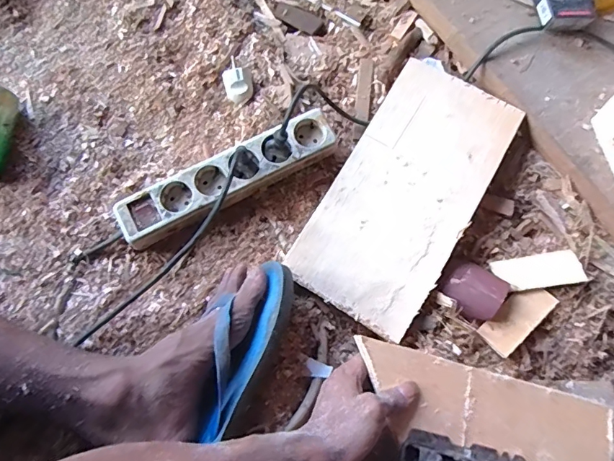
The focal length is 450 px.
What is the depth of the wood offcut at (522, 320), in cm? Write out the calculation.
Edge pixels: (545, 290), (490, 346)
Actual size ≈ 8.9 cm
Size in the image = √((545 - 490)² + (346 - 290)²) = 78 px
Depth = focal length × actual size / size in the image = 450 × 8.9 / 78 = 51.3 cm
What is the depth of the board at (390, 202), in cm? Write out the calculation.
Edge pixels: (475, 86), (337, 309)
Actual size ≈ 30.9 cm
Size in the image = √((475 - 337)² + (309 - 86)²) = 262 px
Depth = focal length × actual size / size in the image = 450 × 30.9 / 262 = 53.1 cm
